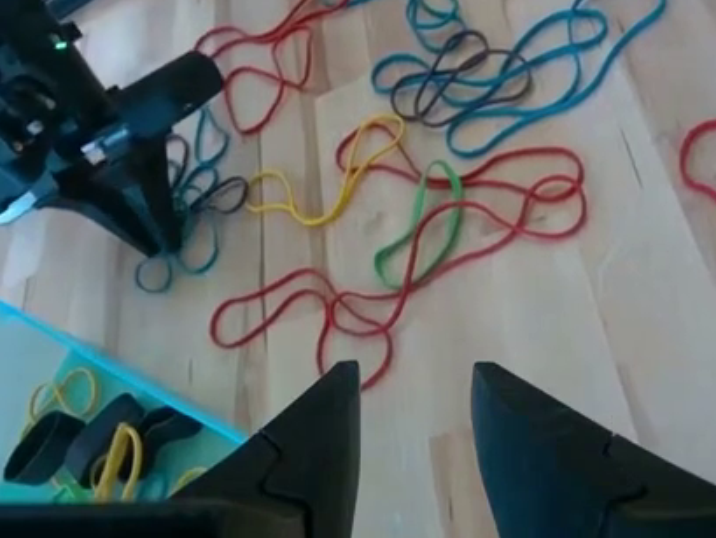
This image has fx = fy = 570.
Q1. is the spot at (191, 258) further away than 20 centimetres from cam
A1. yes

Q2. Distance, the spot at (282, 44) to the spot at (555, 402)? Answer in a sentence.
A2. The distance is about 39.4 centimetres.

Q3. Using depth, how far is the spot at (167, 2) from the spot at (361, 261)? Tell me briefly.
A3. Around 36.6 centimetres, point to point.

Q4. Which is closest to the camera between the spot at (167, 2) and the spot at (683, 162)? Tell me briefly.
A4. The spot at (683, 162).

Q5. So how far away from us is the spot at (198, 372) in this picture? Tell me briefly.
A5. 33.8 centimetres from the camera.

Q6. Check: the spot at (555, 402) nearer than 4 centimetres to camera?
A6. no

